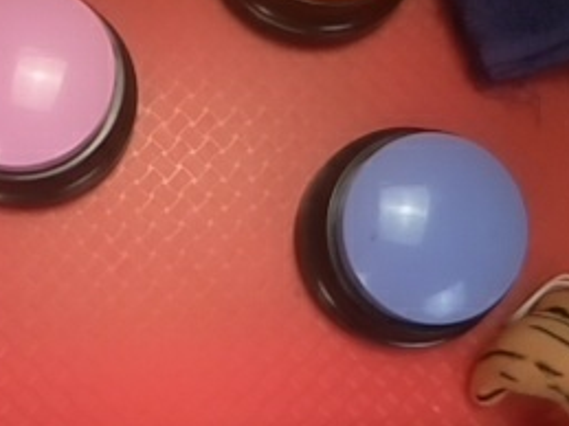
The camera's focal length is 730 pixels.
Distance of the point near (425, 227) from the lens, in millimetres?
285 mm
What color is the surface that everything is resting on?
Red
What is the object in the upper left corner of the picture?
It is a round pink button on a black base.
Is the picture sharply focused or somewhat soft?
The picture is somewhat soft and blurry.
